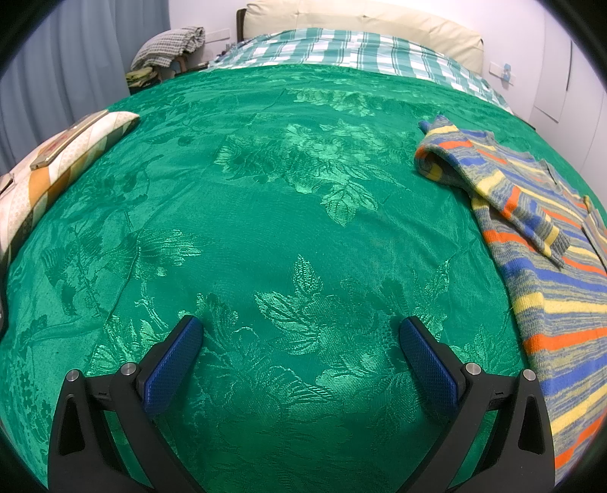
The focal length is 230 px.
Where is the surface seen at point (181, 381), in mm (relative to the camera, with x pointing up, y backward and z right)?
(-53, -77, -49)

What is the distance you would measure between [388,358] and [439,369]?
0.026 metres

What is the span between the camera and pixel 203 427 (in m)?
0.066

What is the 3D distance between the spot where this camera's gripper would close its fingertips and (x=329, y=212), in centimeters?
6.0

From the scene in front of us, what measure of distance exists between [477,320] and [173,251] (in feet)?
0.544

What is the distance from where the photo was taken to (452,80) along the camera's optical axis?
72.8 cm

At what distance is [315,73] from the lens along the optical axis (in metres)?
0.489

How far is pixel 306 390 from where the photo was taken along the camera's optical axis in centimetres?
7.8

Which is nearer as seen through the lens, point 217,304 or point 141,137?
point 217,304

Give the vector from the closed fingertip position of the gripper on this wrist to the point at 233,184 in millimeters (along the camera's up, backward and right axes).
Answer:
(81, -23, -46)

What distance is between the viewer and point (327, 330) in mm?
93

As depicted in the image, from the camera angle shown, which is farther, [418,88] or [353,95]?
[418,88]

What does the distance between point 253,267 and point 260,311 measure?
0.076 feet

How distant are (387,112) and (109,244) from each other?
13.31 inches

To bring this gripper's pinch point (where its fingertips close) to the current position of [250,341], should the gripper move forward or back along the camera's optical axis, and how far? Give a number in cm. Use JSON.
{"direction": "back", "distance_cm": 4.1}

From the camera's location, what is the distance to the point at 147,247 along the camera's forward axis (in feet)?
0.386

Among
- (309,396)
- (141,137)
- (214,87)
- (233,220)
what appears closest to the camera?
(309,396)

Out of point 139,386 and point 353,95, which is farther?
point 353,95

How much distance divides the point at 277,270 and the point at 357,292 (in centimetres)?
3.8

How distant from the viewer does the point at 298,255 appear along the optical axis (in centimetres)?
11.5

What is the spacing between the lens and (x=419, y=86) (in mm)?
510

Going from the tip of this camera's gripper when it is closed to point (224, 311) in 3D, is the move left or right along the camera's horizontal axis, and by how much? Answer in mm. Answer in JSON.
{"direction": "left", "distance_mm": 33}

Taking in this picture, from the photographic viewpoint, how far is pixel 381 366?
8.3cm

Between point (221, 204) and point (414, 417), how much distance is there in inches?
6.04

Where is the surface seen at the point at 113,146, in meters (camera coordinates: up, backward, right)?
(0.166, -0.250, -0.293)

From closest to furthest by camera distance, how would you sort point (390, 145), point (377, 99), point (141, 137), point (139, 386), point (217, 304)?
1. point (139, 386)
2. point (217, 304)
3. point (390, 145)
4. point (141, 137)
5. point (377, 99)

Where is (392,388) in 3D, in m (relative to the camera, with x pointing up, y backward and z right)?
(-0.054, -0.077, 0.037)
